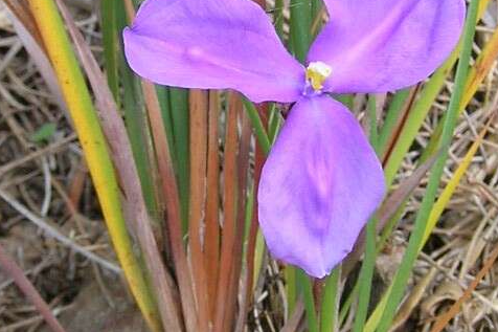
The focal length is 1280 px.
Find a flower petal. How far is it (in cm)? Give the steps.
Position in the image: (317, 185)
Endpoints: (306, 271), (330, 95)
Size in the image = sqrt((330 - 306)^2 + (271 - 95)^2) = 178 px
Real size ≈ 2.9 cm
Depth = focal length * real size / size in the image = 1280 * 2.9 / 178 = 20.9 cm
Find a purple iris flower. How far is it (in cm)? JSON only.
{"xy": [344, 60], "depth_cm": 21.7}
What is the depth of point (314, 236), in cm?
20.8
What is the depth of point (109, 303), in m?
0.34
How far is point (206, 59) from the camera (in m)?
0.21
